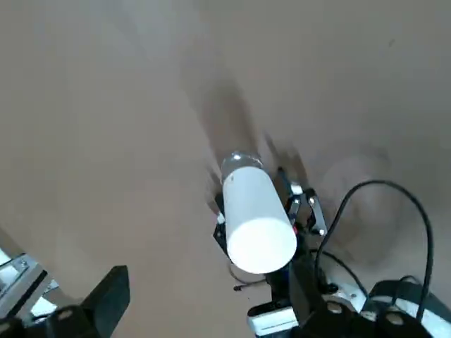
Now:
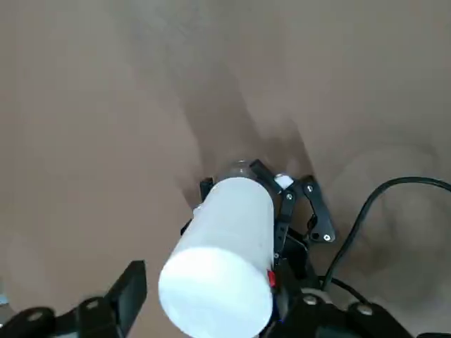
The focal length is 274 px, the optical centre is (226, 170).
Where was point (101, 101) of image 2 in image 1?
[127, 120]
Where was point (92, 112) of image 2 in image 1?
[120, 129]
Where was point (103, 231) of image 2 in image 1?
[134, 222]
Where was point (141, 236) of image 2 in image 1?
[166, 222]
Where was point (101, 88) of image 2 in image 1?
[127, 110]
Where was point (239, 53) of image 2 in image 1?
[236, 78]
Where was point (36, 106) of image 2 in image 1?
[71, 128]
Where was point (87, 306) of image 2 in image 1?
on the gripper
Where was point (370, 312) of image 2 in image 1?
on the gripper
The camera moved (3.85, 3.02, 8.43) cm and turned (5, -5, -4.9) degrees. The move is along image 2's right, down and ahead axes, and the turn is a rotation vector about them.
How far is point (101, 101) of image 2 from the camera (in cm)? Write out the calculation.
Same point in image 1: (127, 120)
Lens distortion: small
With the camera's turn undone = (127, 120) rotated by (-5, 5, 4.9) degrees = (158, 138)
Parallax in x = 158 - 101 = 57 px
Pixels from centre = 158 - 226 = -68 px
Depth = (focal length · move right - pixels from centre · move ahead) / parallax = (274 · 3.85 - (-68) · 8.43) / 57 = (1054.9 - (-573.24)) / 57 = 1628.14 / 57 = 28.6 cm
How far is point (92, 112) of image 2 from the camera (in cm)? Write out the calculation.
Same point in image 1: (120, 129)
Lens distortion: small
With the camera's turn undone = (120, 129) rotated by (-5, 5, 4.9) degrees = (150, 146)
Parallax in x = 150 - 92 = 58 px
Pixels from centre = 150 - 226 = -76 px
Depth = (focal length · move right - pixels from centre · move ahead) / parallax = (274 · 3.85 - (-76) · 8.43) / 58 = (1054.9 - (-640.68)) / 58 = 1695.58 / 58 = 29.2 cm
